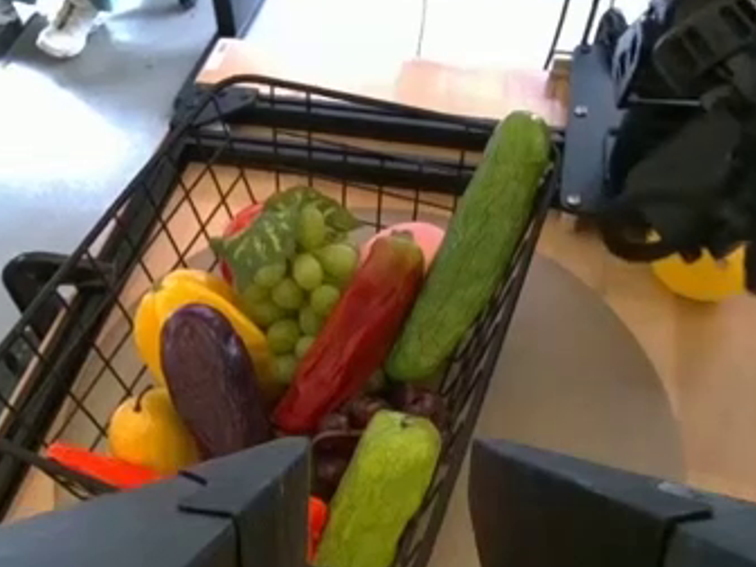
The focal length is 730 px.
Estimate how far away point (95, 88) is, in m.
2.09
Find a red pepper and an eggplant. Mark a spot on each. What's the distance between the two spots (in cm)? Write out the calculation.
Red pepper: pixel (349, 349), depth ≈ 38.3 cm
Eggplant: pixel (210, 372), depth ≈ 35.5 cm
Difference in the image plane ≈ 6.9 cm
Depth difference = 38.3 - 35.5 = 2.8 cm
Distance = √(difference in the image plane² + depth difference²) = √(6.9² + 2.8²) = 7.4 cm
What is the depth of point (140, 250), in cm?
54.5
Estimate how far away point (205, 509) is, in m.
0.07
